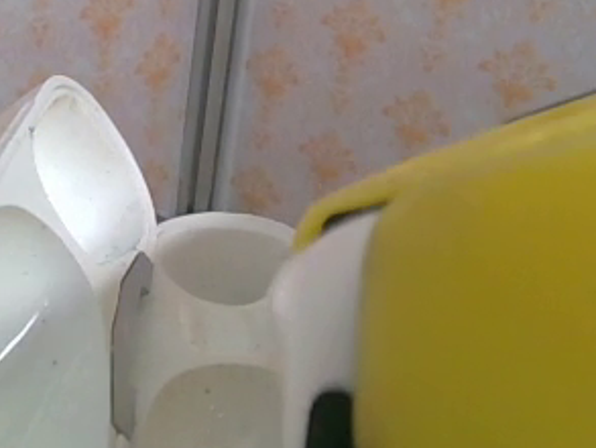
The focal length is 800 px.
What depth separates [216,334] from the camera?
0.277 ft

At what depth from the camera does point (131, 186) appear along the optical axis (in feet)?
0.304

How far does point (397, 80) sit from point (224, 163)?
0.666 feet

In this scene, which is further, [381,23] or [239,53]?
[239,53]

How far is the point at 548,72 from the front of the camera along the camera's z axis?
0.615m

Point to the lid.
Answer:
(11,363)

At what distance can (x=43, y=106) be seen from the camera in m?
0.082

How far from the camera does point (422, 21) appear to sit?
25.48 inches

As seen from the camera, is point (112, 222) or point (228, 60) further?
point (228, 60)

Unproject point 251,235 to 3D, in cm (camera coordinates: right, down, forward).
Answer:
(-0.6, 0.1, 9.8)

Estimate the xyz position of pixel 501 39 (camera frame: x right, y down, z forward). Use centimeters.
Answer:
(15.5, -14.2, 62.2)

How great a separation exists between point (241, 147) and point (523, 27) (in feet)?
0.965

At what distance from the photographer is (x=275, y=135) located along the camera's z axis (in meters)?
0.760

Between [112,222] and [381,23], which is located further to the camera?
[381,23]

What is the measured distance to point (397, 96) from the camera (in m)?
0.683

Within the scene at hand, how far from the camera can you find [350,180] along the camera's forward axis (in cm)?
73.7

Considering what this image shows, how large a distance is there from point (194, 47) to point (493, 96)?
10.76 inches
